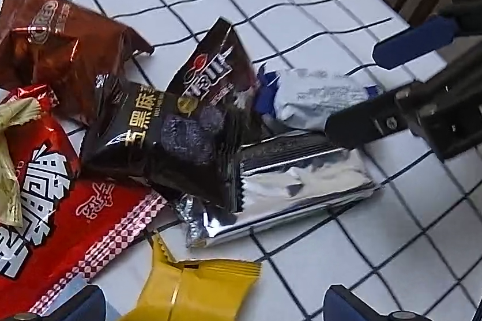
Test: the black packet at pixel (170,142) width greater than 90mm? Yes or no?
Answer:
No.
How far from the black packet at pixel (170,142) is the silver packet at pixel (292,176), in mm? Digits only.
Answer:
69
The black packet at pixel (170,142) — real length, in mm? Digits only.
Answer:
68
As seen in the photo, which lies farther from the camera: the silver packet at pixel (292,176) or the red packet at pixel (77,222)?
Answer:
silver packet
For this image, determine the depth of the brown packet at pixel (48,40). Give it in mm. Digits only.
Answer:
197
